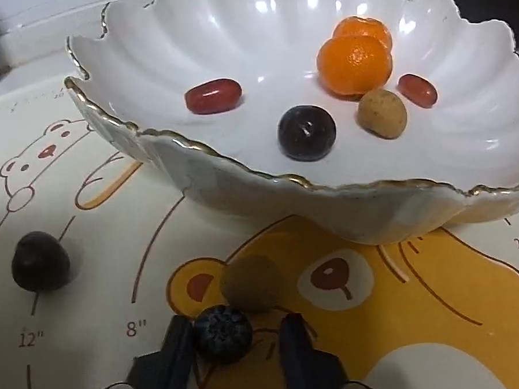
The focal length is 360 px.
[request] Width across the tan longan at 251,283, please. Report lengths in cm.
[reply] 2.3 cm
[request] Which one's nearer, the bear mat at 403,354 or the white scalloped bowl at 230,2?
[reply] the bear mat
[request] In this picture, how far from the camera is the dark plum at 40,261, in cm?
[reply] 13.3 cm
